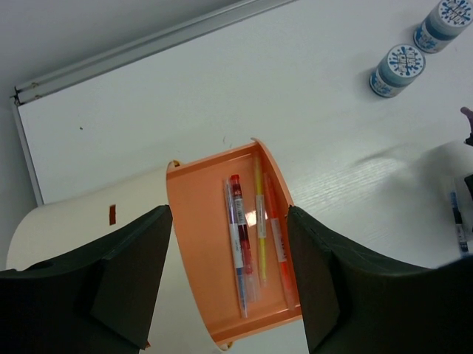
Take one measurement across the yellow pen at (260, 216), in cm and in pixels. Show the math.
True span ~ 14.6 cm
Endpoints: (257, 154), (264, 286)
Apparent span = sqrt((264 - 257)**2 + (286 - 154)**2) = 132 px
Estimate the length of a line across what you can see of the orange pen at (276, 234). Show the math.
True span ~ 14.8 cm
Endpoints: (265, 173), (291, 309)
Apparent span = sqrt((291 - 265)**2 + (309 - 173)**2) = 138 px
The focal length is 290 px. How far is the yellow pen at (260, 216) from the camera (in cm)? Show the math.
Distance from the camera = focal length * true span / apparent span = 290 * 14.6 / 132 = 32.1 cm
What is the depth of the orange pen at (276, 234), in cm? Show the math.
Distance from the camera = focal length * true span / apparent span = 290 * 14.8 / 138 = 31.1 cm
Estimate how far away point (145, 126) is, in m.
0.54
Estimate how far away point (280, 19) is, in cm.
56.4
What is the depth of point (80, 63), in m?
0.58
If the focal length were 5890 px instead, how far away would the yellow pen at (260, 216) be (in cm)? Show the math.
Distance from the camera = focal length * true span / apparent span = 5890 * 14.6 / 132 = 651.5 cm
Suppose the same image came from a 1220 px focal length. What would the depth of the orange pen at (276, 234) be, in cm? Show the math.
Distance from the camera = focal length * true span / apparent span = 1220 * 14.8 / 138 = 130.8 cm
